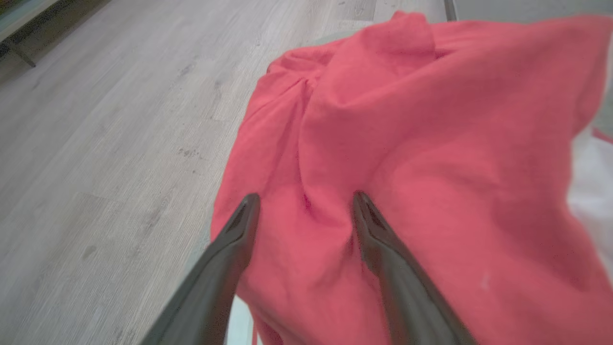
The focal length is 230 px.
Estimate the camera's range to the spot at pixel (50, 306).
20.7 inches
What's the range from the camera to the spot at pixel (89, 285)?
21.4 inches
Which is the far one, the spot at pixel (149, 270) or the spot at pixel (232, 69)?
The spot at pixel (232, 69)
